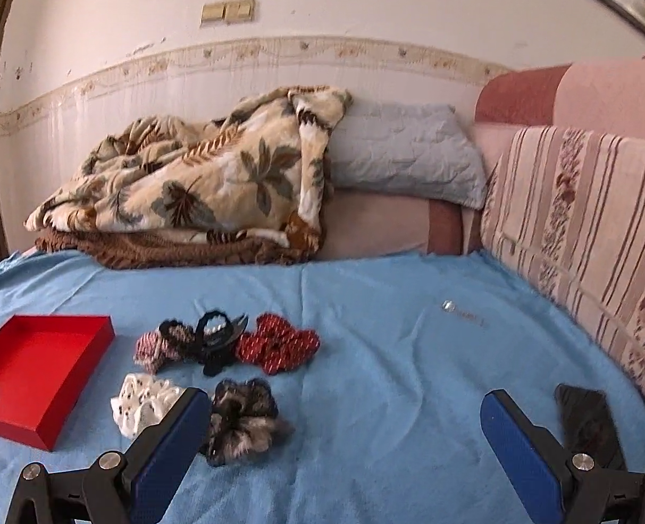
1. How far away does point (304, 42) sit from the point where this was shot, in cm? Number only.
84.1
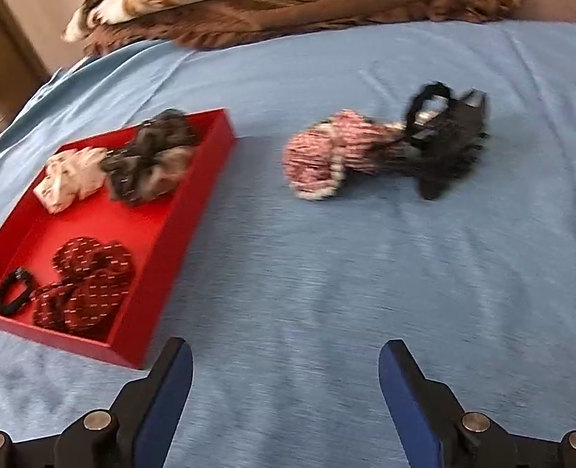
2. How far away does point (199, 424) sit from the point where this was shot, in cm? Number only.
18.6
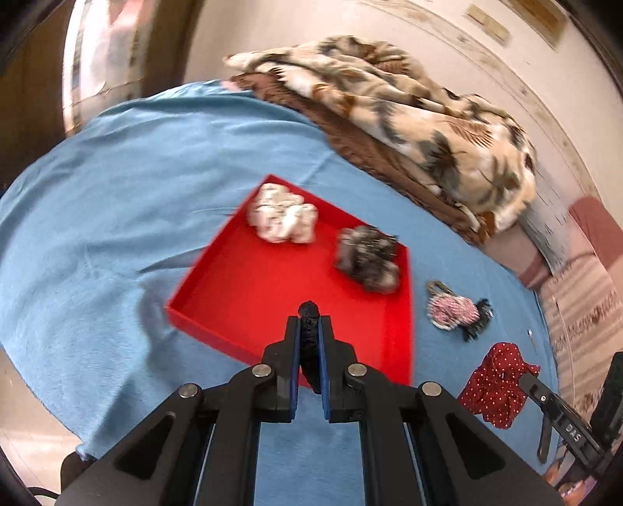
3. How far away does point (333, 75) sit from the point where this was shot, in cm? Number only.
48.4
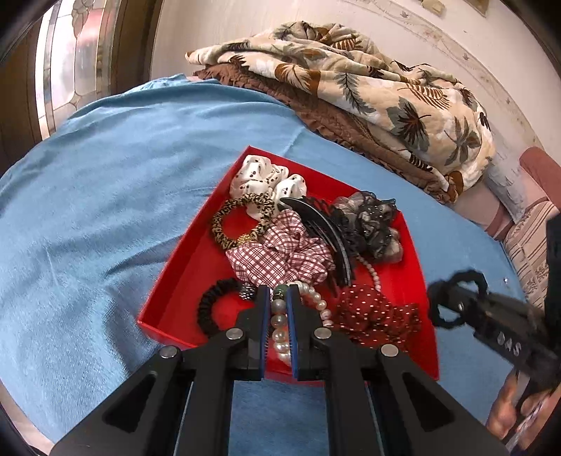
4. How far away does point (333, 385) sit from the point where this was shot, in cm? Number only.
5.3
